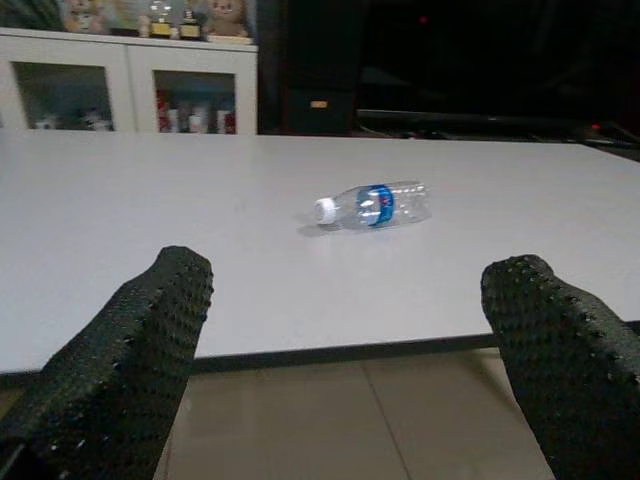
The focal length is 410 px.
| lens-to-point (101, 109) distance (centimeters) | 112.2 |
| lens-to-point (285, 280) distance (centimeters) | 35.9 |
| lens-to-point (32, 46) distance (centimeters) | 100.9 |
